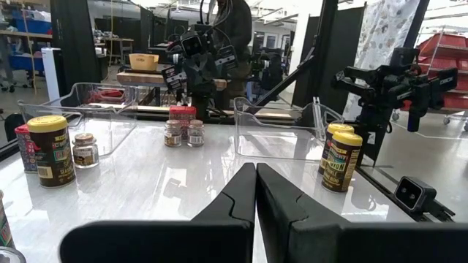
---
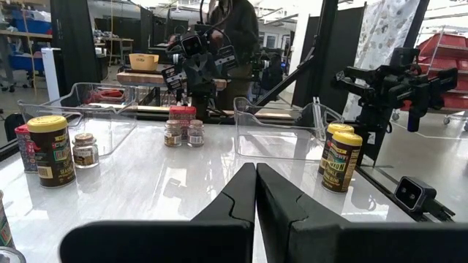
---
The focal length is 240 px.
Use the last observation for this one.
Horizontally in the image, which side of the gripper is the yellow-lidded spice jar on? right
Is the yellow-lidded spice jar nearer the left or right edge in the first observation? left
